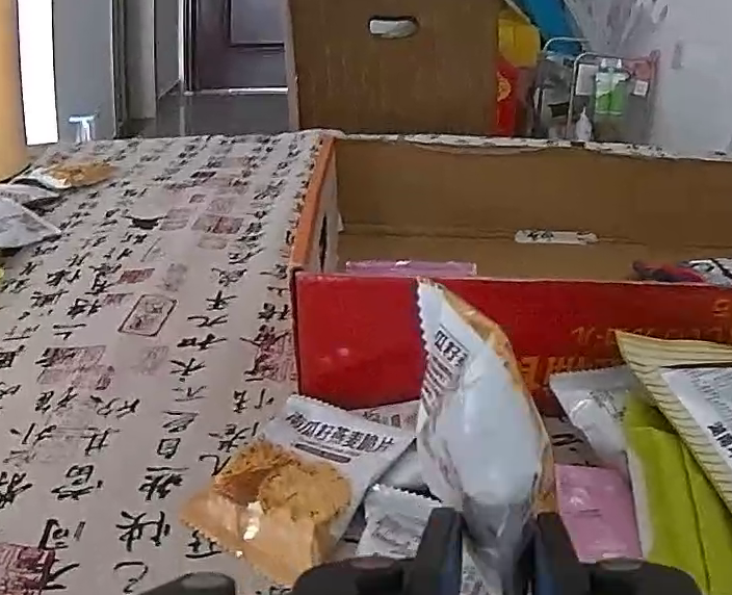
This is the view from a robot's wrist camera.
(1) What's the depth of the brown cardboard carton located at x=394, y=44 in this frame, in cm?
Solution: around 129.2 centimetres
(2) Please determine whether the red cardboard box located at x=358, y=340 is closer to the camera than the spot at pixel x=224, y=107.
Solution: yes
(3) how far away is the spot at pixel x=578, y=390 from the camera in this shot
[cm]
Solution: around 30.4 centimetres
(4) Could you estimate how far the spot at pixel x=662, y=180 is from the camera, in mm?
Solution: around 520 millimetres
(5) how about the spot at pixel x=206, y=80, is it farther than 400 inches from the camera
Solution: no
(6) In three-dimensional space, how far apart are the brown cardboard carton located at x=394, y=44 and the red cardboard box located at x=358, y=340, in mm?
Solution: around 1069 millimetres
